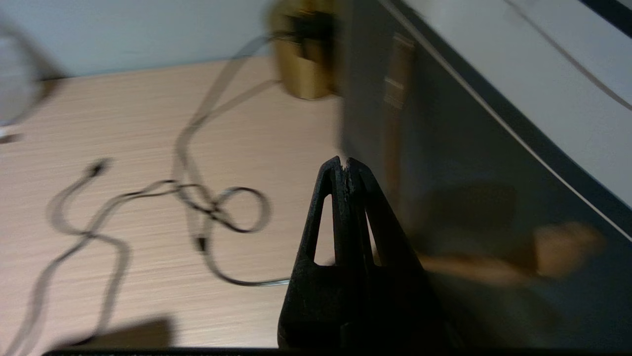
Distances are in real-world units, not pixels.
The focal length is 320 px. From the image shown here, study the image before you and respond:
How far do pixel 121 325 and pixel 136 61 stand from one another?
40.6cm

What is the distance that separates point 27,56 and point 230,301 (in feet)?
1.586

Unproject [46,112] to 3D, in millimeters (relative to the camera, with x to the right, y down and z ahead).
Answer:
(-428, -105, 497)

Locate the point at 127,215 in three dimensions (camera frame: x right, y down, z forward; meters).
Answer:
(-0.244, 0.046, 0.406)

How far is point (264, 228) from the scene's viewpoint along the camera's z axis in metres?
0.390

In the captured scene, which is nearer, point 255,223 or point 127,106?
point 255,223

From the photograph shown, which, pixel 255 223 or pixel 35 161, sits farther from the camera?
pixel 35 161

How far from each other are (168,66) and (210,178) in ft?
0.805

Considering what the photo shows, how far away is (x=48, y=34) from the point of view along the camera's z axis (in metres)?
0.466

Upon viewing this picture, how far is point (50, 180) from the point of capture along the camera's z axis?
43.7cm

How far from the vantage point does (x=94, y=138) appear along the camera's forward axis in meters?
0.468

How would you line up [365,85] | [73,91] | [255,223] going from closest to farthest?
[365,85]
[255,223]
[73,91]

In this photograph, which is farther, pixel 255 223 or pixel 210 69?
pixel 210 69

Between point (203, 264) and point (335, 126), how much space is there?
0.253m

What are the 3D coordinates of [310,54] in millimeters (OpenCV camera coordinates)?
(-9, -162, 414)

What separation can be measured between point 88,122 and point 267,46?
0.304 m

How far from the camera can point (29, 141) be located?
0.471 metres

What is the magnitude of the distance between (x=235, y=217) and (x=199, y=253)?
0.193 ft

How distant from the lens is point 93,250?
0.385m

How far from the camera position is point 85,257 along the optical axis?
381 millimetres

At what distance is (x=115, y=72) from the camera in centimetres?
53.4

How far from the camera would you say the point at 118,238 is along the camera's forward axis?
392 millimetres

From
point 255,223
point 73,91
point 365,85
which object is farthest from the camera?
point 73,91
